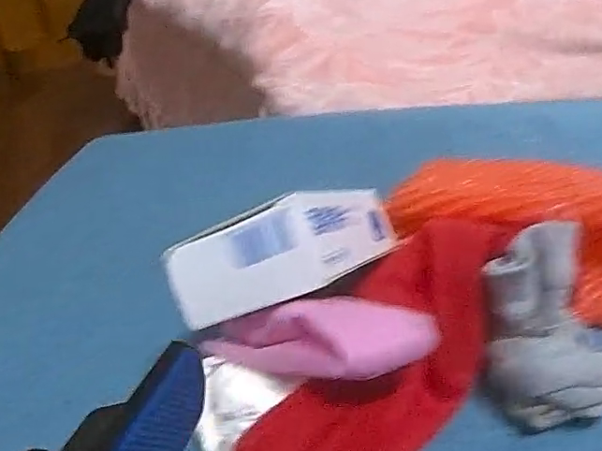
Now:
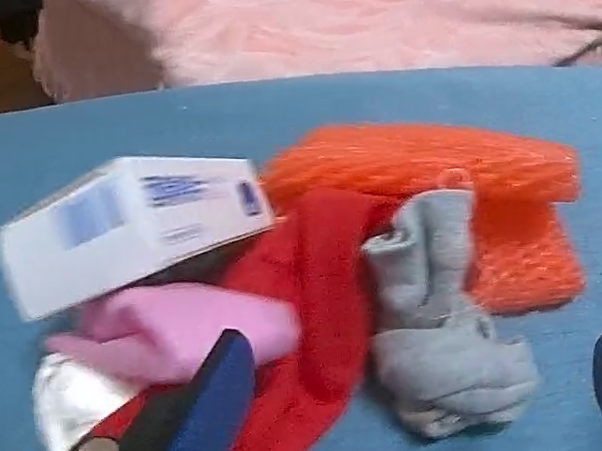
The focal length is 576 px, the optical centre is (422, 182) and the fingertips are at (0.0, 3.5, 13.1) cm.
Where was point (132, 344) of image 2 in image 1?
[296, 349]
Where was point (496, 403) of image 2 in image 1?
[592, 400]
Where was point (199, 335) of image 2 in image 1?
[364, 340]
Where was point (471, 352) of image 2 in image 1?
[573, 357]
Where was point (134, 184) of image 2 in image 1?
[301, 215]
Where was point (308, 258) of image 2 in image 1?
[434, 277]
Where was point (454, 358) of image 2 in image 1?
[558, 362]
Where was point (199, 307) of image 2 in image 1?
[361, 317]
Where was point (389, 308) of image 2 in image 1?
[504, 320]
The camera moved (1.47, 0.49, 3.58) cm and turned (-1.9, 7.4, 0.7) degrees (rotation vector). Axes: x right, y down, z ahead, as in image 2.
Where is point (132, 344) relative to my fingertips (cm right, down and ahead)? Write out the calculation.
Match in image 1: (296, 349)
Lens distortion: too large to triangulate
Estimated depth ≈ 13.0 cm
Right of the camera ≈ -7.5 cm
Down from the camera ≈ 4.2 cm
From the fingertips = (right, down, depth) − fingertips = (-7.5, 4.2, 13.0) − (0.0, 3.5, 13.1) = (-7.5, 0.7, -0.1) cm
Would the fingertips close on that exact spot? no
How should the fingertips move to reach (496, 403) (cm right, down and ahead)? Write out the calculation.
Match in image 1: (592, 400)
Lens distortion: too large to triangulate
Estimated depth ≈ 16.5 cm
Right of the camera ≈ 2.2 cm
Down from the camera ≈ 6.7 cm
From the fingertips = (right, down, depth) − fingertips = (2.2, 6.7, 16.5) − (0.0, 3.5, 13.1) = (2.2, 3.2, 3.4) cm
Would the fingertips close on that exact spot? no
